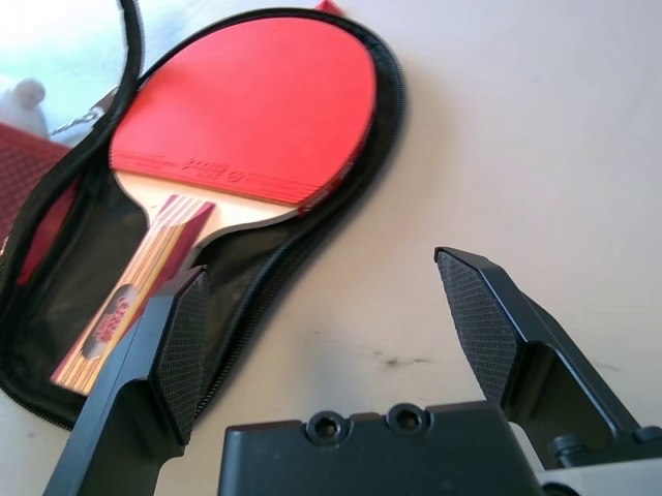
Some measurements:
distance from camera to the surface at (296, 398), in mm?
170 millimetres
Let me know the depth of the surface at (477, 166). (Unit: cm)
20.2 centimetres
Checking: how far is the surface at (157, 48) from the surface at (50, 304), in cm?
19.6 centimetres
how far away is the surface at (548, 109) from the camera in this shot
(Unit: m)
0.208 metres
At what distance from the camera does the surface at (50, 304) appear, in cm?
20.6 centimetres
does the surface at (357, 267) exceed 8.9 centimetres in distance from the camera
yes
